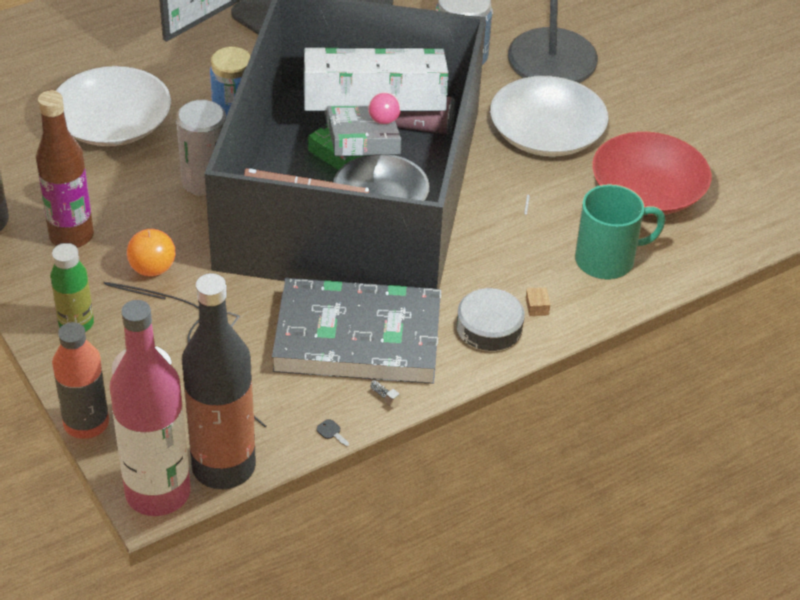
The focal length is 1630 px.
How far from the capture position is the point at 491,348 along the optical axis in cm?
204.8

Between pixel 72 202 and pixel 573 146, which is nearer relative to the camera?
pixel 72 202

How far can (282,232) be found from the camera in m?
2.068

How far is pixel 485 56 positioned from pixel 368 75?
0.284m

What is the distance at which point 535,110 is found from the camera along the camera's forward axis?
7.831ft

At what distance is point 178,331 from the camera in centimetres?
206.4

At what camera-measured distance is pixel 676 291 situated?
7.030 ft

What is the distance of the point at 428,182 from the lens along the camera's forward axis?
7.456 feet

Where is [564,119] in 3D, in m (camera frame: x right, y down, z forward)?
(0.240, -0.264, 2.377)

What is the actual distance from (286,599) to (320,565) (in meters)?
0.094

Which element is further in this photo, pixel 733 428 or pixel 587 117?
pixel 733 428

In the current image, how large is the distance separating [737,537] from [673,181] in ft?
3.208

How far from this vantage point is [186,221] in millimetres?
2206

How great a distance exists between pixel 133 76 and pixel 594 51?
2.274ft

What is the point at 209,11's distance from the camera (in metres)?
2.365

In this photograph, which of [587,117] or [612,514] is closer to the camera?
[587,117]

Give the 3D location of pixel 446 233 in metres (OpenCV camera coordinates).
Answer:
(0.060, -0.086, 2.109)

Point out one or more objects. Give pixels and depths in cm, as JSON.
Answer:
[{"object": "bottle", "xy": [71, 288], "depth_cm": 199.5}, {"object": "block", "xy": [537, 301], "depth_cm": 209.3}]
